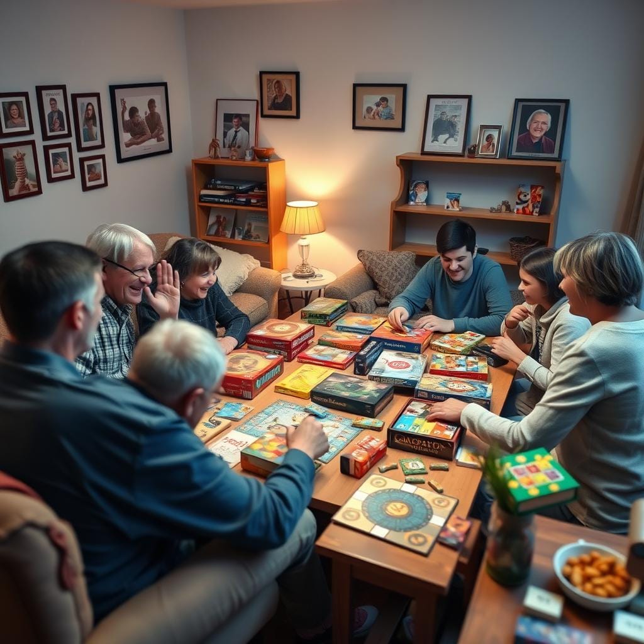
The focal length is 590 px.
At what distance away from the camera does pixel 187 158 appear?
5.09m

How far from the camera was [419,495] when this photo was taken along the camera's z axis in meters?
1.58

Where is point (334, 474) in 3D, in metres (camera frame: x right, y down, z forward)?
(0.04, 0.44, 1.70)

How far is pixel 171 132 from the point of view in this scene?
484cm

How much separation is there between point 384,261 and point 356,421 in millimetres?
2473

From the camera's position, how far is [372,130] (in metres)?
4.49

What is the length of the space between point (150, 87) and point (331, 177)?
1551 millimetres

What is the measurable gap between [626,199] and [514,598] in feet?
11.3

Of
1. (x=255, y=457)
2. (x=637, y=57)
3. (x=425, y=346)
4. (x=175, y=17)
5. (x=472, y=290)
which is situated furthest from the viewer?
(x=175, y=17)

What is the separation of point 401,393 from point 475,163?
8.43 ft

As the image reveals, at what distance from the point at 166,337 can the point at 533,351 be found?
179 cm

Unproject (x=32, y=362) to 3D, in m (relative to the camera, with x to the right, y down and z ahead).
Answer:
(-0.59, 0.08, 1.20)

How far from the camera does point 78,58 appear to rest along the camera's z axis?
3.87 m

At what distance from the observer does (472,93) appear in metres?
4.12

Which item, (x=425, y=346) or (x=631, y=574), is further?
(x=425, y=346)

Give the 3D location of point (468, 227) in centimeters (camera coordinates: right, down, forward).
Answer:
(72, -46, 290)

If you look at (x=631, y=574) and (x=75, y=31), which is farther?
(x=75, y=31)

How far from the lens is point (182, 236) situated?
4543 mm

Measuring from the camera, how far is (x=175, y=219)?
5039mm

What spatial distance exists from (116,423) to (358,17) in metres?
3.98

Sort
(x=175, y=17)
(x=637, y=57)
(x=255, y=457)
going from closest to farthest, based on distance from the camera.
(x=255, y=457) < (x=637, y=57) < (x=175, y=17)

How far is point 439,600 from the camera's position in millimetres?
1497

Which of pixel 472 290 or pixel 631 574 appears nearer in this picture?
pixel 631 574
